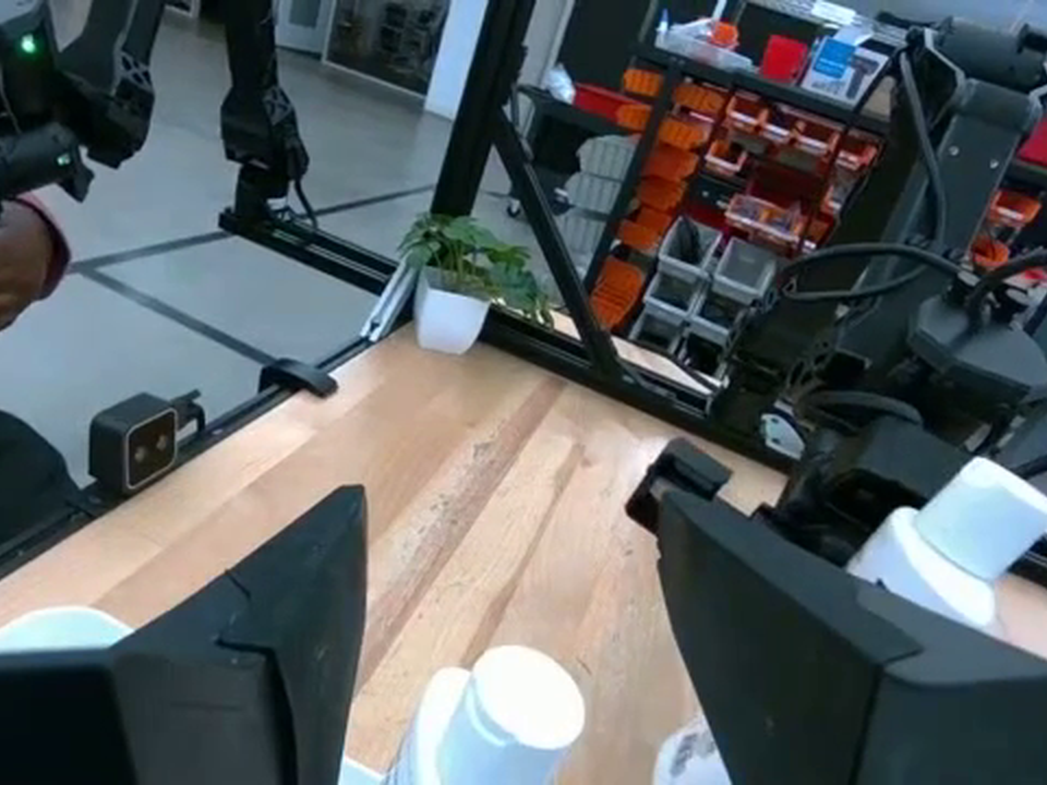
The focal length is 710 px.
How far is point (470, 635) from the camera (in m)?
0.42
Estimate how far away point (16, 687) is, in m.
0.03
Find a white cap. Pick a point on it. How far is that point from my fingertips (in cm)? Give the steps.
Where the fingertips would meet: at (520, 521), depth ≈ 10.9 cm
White cap: at (520, 716), depth ≈ 15.0 cm
Ahead = object depth - fingertip depth = 15.0 - 10.9 = 4.1 cm
Right of the fingertips ≈ 0.4 cm
Down from the fingertips ≈ 4.9 cm
Distance = √(ahead² + right² + down²) = √(4.1² + 0.4² + 4.9²) = 6.4 cm
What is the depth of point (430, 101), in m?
5.61
